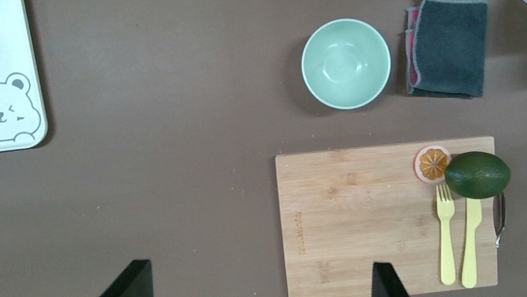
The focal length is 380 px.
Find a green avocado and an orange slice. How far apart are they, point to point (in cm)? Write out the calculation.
Green avocado: pixel (476, 174), depth ≈ 50.3 cm
Orange slice: pixel (433, 158), depth ≈ 55.2 cm
Difference across the image ≈ 4.4 cm
Depth difference = 55.2 - 50.3 = 4.9 cm
Total distance = sqrt(difference across the image^2 + depth difference^2) = sqrt(4.4^2 + 4.9^2) = 6.6 cm
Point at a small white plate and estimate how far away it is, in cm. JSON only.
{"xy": [12, 111], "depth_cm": 54.8}
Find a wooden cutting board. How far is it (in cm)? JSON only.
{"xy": [356, 205], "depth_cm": 56.2}
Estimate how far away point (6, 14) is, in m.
0.53
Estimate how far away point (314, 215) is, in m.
0.56
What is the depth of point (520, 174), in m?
0.58
